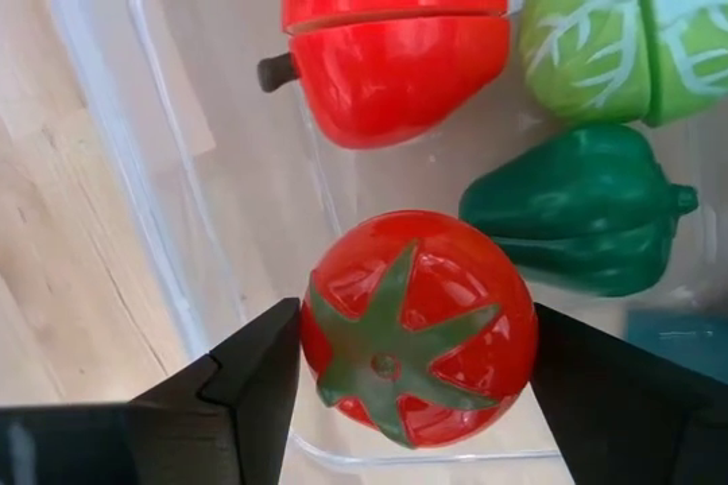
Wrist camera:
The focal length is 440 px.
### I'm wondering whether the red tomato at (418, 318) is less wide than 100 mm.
yes

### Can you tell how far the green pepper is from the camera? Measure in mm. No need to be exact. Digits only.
105

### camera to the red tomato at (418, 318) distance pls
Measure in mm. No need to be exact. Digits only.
83

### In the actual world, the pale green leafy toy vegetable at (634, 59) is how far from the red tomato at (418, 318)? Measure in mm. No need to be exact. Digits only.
74

